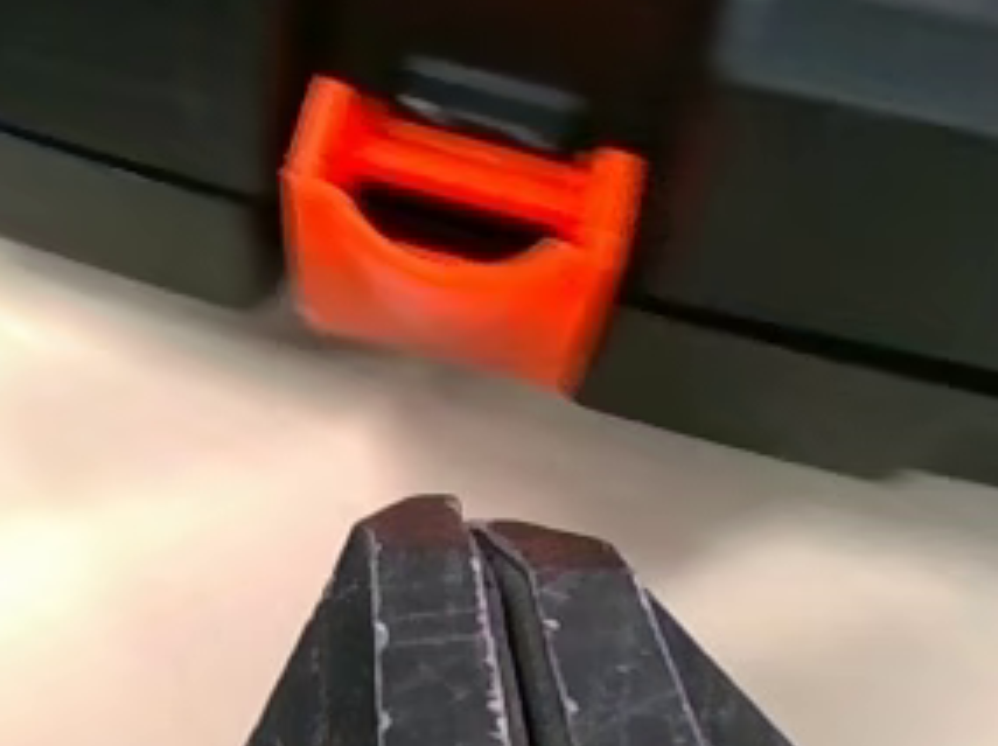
Along its longest axis, the small orange latch measures 3 cm.
The breadth of the small orange latch is about 2 cm.
The camera's distance to the small orange latch comes out to 13 cm.
